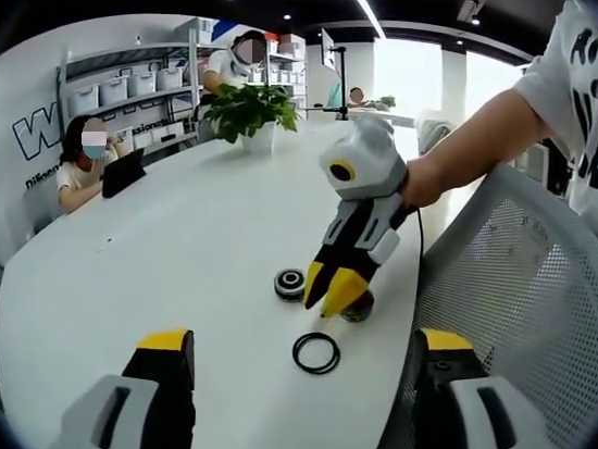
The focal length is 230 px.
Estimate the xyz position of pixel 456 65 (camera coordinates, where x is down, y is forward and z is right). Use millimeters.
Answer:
(-3572, 3268, 3373)

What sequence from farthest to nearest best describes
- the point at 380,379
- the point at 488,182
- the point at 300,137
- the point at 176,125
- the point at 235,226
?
the point at 176,125, the point at 300,137, the point at 235,226, the point at 488,182, the point at 380,379

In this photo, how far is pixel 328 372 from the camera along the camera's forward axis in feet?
0.608

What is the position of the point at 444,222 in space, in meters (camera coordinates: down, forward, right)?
(-0.006, 0.408, 0.298)

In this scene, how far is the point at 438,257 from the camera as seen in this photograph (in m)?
0.286

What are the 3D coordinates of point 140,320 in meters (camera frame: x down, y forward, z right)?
(0.125, 0.235, -0.214)

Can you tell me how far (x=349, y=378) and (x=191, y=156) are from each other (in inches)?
43.32

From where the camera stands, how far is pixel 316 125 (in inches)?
60.25

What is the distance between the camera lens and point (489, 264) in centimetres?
18.3

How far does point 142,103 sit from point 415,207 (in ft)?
9.643

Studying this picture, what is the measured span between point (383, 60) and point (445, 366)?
227.18 inches

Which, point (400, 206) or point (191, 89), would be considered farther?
point (191, 89)

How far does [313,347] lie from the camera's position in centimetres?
21.1

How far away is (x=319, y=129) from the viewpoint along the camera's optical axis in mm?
1331

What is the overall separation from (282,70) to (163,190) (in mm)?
3931

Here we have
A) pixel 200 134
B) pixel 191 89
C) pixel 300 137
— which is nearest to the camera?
pixel 300 137

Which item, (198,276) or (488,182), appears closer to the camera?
(488,182)

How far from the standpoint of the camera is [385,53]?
3.911 m

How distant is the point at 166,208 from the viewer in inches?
20.34

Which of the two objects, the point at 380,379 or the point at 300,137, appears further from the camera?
the point at 300,137

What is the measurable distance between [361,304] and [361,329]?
2.8 cm

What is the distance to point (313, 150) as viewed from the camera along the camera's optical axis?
86.6 centimetres

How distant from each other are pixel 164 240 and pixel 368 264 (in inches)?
14.86
